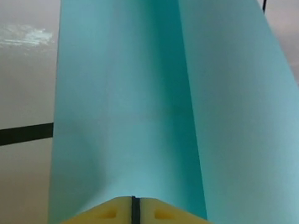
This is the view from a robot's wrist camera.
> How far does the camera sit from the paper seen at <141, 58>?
about 10.4 centimeters
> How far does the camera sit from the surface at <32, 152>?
about 8.2 centimeters
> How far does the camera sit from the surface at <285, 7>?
about 18.4 centimeters
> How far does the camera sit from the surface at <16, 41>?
about 7.2 centimeters
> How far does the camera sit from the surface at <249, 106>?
about 9.4 centimeters
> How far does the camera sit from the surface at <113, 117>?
about 10.1 centimeters
